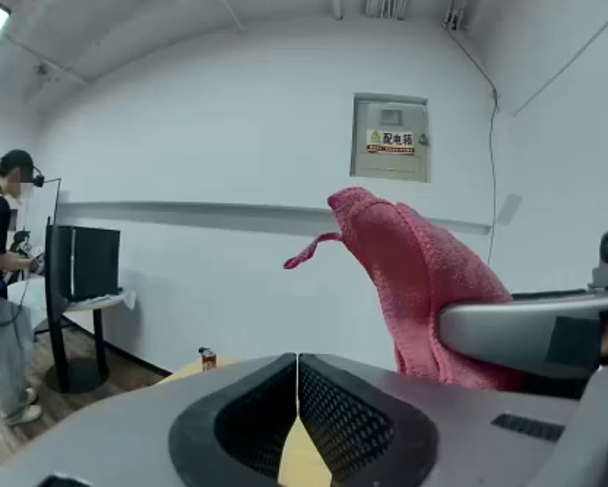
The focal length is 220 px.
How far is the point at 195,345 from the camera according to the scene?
4.841 ft

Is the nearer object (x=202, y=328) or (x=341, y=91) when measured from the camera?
(x=341, y=91)

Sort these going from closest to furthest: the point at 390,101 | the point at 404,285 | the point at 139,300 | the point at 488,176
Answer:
1. the point at 404,285
2. the point at 488,176
3. the point at 390,101
4. the point at 139,300

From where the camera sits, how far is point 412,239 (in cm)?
11.6

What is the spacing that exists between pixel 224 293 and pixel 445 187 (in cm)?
155.2

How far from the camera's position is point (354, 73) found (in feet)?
4.083

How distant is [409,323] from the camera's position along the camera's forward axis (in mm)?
114

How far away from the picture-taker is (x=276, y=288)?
54.89 inches

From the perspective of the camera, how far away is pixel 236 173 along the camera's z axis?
1.332 m

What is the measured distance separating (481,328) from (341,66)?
172.3 cm

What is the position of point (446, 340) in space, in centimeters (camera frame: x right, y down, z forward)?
(7.5, 5.1, 10.0)

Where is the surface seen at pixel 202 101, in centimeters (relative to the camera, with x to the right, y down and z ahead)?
(-76.6, -108.8, 141.5)

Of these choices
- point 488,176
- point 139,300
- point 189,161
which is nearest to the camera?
point 488,176

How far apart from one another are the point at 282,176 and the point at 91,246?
1348mm

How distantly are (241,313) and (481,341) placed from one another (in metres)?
1.495

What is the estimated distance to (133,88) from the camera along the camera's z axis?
1572mm

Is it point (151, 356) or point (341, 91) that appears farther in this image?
point (151, 356)

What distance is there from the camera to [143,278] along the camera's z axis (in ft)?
5.190

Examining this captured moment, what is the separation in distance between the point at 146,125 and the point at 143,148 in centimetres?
23.1

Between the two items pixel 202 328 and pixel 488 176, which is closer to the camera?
pixel 488 176

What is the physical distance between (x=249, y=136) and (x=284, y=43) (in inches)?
33.82

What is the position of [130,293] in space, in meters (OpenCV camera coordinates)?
(-1.376, 0.397, 1.450)

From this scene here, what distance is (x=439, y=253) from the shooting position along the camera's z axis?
0.110 metres
